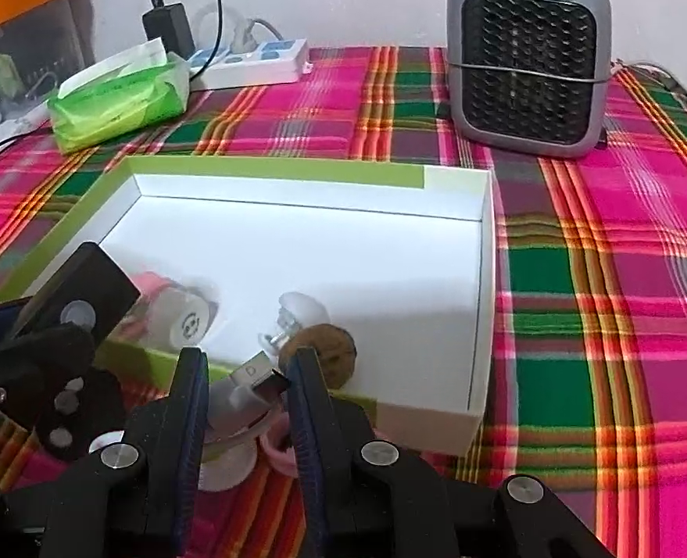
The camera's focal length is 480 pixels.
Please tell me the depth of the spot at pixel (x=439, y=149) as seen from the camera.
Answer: Its depth is about 13.5 inches.
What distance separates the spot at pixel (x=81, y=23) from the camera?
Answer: That's 23.2 inches.
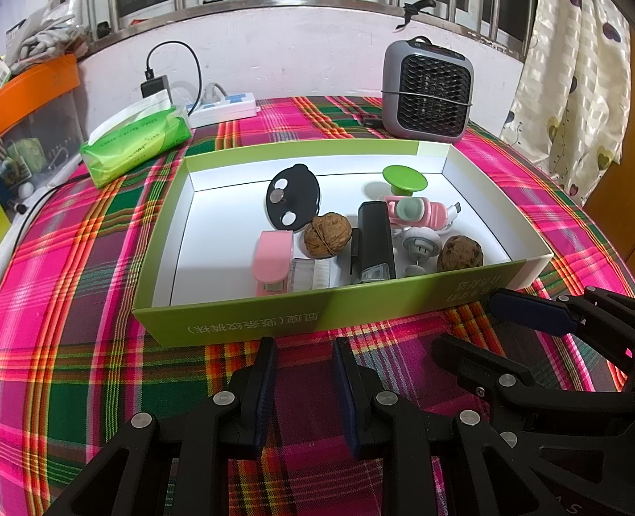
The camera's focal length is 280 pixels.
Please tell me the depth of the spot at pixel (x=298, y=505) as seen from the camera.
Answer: Its depth is about 3.0 inches.
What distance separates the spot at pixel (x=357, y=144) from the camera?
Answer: That's 8.4 inches.
